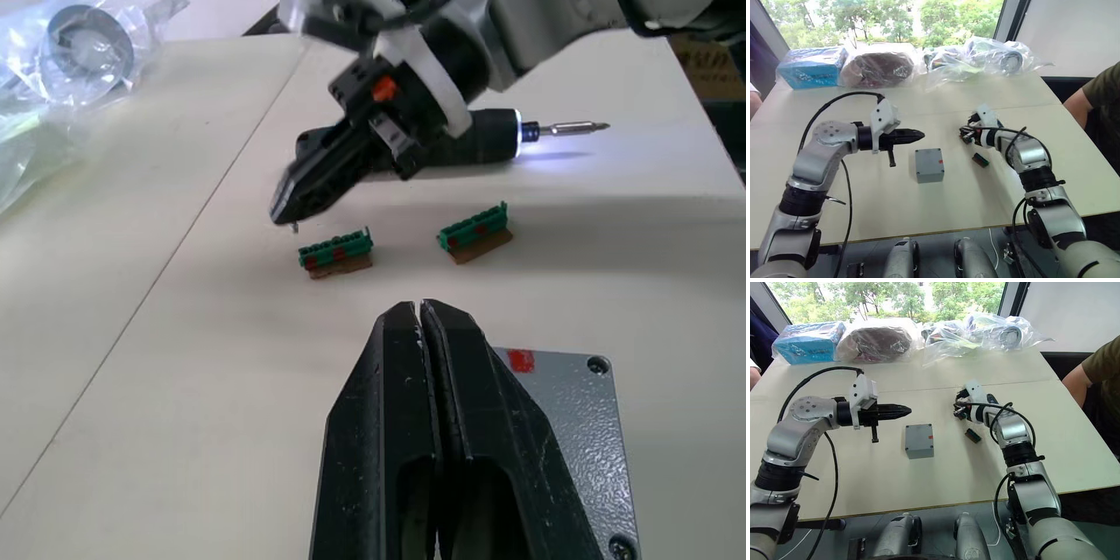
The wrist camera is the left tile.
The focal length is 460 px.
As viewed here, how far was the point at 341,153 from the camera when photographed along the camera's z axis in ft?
0.85

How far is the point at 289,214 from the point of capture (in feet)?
0.94

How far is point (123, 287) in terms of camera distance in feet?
1.05

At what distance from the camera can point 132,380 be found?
10.58 inches

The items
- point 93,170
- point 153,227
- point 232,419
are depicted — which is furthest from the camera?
point 93,170

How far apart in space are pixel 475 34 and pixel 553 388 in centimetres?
17.9

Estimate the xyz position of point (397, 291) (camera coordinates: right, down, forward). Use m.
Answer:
(0.015, 0.007, 0.286)

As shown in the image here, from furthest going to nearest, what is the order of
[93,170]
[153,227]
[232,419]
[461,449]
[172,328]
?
[93,170], [153,227], [172,328], [232,419], [461,449]

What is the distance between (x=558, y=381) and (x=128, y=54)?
1.654 feet

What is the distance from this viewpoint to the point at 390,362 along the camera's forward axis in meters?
0.07

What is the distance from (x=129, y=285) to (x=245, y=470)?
0.567ft

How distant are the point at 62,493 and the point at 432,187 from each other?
0.29 metres

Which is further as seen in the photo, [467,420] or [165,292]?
[165,292]

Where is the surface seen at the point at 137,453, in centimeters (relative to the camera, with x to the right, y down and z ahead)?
(-12.4, 9.1, 23.8)

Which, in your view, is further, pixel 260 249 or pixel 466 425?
pixel 260 249

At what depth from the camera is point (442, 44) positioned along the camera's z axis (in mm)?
233

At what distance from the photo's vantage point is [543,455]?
60 millimetres

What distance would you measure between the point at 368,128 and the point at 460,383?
20.8 cm

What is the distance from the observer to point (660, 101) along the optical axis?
0.38m

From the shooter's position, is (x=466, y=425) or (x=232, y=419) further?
(x=232, y=419)

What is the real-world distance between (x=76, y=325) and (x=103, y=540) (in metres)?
0.15

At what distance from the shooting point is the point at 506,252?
29.4 centimetres

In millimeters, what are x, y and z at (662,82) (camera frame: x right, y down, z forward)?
(253, -173, 397)
